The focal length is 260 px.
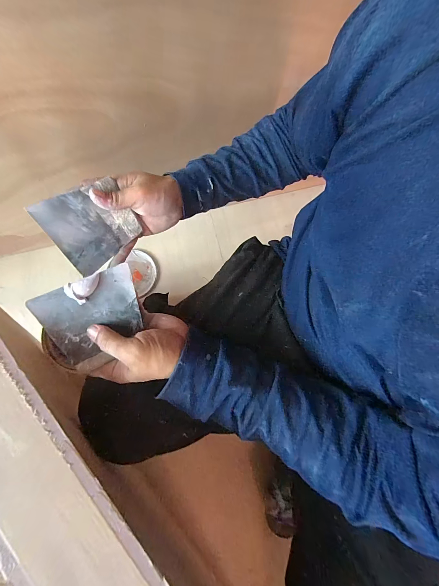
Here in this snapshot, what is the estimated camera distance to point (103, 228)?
12.59 inches

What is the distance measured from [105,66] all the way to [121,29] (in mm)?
57

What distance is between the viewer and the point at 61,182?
52.6 cm

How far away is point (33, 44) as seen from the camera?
28.6 cm

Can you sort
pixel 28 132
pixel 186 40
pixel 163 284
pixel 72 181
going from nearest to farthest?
pixel 186 40 → pixel 28 132 → pixel 72 181 → pixel 163 284

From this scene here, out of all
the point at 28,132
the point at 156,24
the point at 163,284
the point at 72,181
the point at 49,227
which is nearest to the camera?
the point at 49,227

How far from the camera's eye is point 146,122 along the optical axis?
44.8cm

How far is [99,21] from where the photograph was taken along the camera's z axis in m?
0.29

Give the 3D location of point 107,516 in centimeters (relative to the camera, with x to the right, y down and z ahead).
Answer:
(-9.8, 18.4, 24.3)

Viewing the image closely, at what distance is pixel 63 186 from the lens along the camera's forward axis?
53.8 cm

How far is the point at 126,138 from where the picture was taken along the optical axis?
467mm

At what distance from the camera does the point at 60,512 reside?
238 mm

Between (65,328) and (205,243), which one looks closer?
(65,328)

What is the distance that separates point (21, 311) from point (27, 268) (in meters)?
0.14

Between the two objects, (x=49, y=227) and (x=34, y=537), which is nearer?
(x=34, y=537)

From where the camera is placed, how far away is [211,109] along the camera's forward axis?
18.21 inches

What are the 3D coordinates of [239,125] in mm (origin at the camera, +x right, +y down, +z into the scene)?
(39, -347, 506)

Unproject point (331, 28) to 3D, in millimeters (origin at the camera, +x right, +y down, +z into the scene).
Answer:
(182, -434, 395)

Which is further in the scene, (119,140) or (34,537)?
(119,140)

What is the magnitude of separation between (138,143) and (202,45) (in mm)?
202

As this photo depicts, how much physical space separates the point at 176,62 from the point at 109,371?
467 mm

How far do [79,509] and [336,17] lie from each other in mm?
710

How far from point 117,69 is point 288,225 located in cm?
66.3
